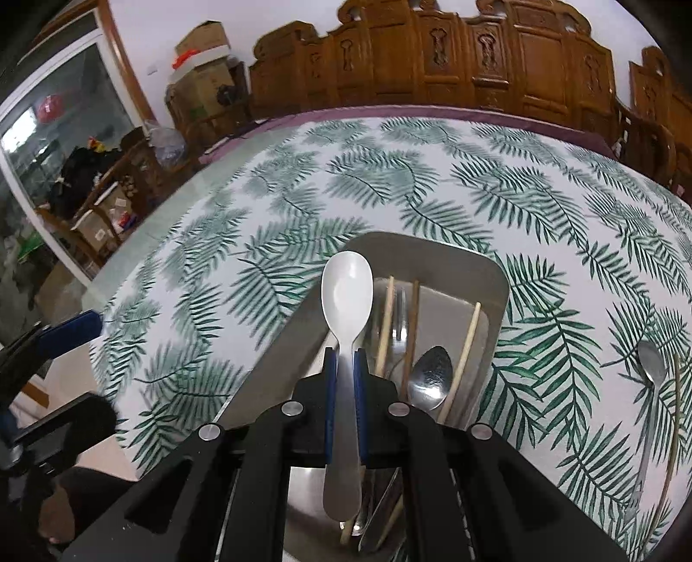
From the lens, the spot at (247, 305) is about 0.263 meters away.
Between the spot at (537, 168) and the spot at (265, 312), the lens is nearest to the spot at (265, 312).
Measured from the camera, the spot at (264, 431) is 0.068 meters away.
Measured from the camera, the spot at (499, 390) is 0.153 meters away.
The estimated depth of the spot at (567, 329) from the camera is 0.160 meters.
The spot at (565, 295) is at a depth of 0.178 meters.
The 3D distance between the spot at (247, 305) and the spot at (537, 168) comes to 0.450 meters.
